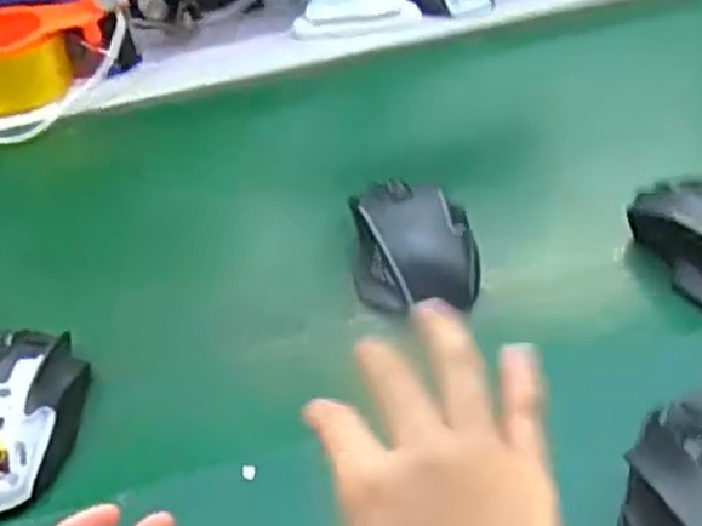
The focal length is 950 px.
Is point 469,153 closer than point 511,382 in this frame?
No

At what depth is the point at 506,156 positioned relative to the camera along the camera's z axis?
724mm

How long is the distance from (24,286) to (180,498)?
0.292 meters

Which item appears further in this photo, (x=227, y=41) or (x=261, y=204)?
(x=227, y=41)

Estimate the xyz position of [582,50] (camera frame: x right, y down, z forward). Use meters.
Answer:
(0.187, -0.172, 0.752)

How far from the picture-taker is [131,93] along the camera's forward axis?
2.601 ft

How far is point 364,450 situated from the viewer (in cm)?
32.7

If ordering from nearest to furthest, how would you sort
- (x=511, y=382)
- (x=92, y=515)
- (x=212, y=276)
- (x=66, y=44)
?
(x=511, y=382)
(x=92, y=515)
(x=212, y=276)
(x=66, y=44)

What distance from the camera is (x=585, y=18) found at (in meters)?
0.785

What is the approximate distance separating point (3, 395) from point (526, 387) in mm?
287

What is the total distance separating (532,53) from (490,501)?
1.748 ft

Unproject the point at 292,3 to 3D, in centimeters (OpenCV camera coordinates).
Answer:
(-5.5, -24.7, 89.7)

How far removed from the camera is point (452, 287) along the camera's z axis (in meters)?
0.542

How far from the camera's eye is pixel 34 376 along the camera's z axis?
0.502 m

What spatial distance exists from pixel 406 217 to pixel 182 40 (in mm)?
394

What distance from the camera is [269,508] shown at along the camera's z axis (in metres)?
0.450

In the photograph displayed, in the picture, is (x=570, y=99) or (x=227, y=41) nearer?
(x=570, y=99)

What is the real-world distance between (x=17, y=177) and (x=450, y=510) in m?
0.552

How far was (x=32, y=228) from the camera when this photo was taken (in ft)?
2.382

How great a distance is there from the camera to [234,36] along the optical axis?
0.861 metres

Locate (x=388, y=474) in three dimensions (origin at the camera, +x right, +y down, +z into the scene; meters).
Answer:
(0.013, 0.069, 0.312)

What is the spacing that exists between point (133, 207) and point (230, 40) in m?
0.203

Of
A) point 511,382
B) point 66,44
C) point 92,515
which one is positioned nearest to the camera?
point 511,382
